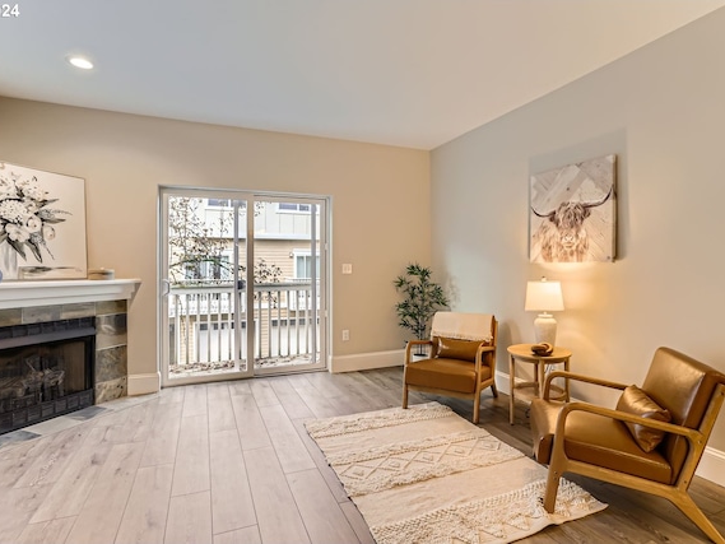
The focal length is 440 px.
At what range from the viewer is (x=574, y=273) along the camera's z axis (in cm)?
346

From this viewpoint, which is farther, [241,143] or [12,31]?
[241,143]

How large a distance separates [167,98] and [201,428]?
2767mm

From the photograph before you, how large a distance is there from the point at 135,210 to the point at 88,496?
260 cm

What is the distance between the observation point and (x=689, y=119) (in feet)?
8.76

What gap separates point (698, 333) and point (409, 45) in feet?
8.49

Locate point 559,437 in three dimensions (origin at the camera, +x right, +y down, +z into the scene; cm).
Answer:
(104, 87, 227)

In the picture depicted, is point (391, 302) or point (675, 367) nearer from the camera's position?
point (675, 367)

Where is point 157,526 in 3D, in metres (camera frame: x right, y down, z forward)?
(-1.03, 1.28, 2.20)

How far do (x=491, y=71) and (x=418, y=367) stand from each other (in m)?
2.42

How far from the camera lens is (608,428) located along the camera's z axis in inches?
93.8

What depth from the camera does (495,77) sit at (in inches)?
132

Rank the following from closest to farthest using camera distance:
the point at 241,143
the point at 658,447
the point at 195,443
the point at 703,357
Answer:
the point at 658,447 < the point at 703,357 < the point at 195,443 < the point at 241,143

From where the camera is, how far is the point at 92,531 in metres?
2.16

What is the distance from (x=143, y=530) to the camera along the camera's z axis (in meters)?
2.17

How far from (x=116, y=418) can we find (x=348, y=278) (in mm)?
2617

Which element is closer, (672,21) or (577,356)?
(672,21)

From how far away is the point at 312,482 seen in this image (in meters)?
2.61

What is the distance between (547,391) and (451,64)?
2.40m

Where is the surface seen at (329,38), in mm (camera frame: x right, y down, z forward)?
(-213, -1512, 2830)

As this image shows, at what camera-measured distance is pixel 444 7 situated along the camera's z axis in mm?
2492

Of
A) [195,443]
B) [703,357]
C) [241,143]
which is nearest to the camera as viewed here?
[703,357]

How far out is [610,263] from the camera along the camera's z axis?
124 inches
